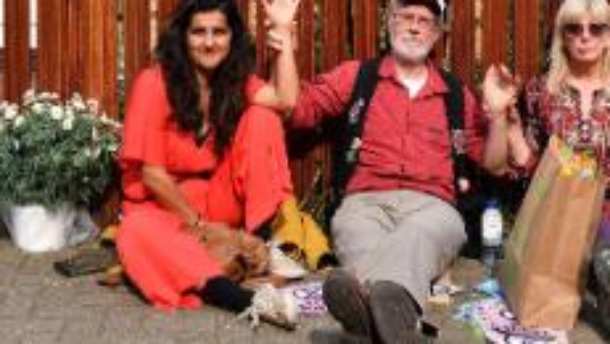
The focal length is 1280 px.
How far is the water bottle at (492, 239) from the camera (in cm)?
568.0
